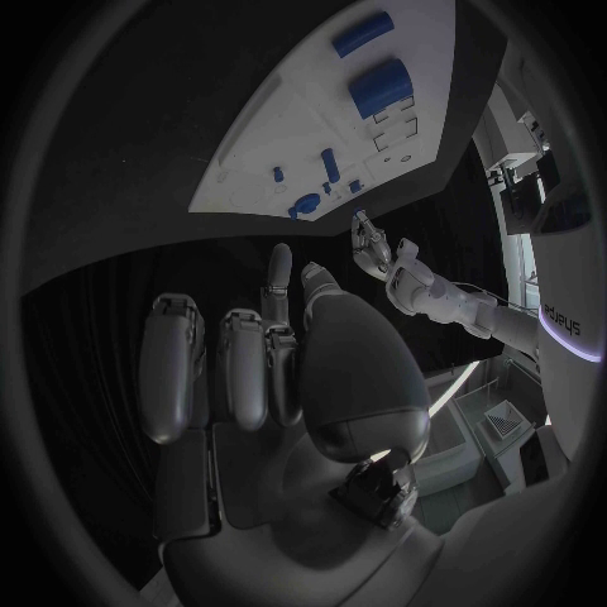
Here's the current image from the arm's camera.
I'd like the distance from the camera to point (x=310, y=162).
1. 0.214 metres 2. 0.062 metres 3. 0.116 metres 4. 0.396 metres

1.

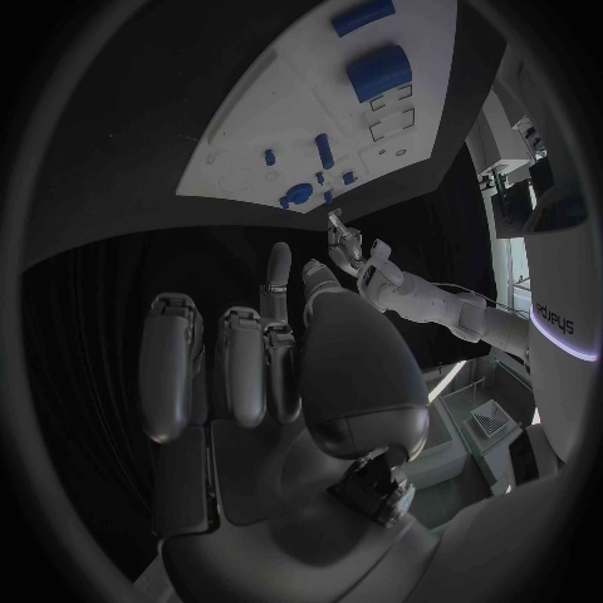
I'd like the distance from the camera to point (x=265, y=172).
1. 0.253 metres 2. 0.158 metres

1.

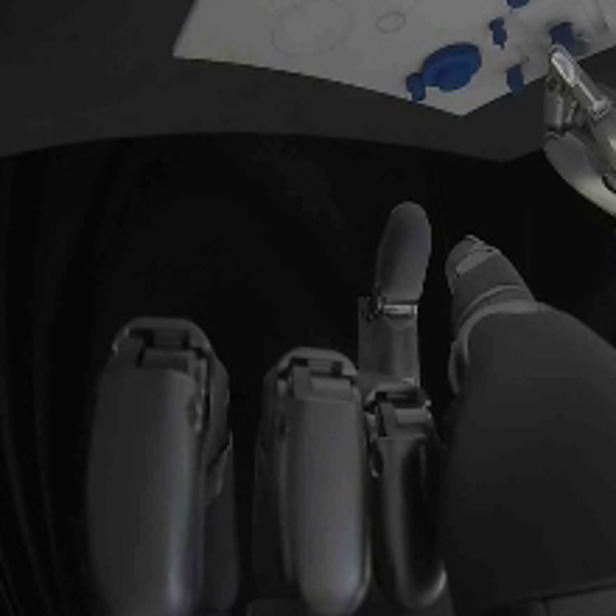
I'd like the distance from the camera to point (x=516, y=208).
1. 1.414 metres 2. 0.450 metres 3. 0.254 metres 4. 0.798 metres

4.

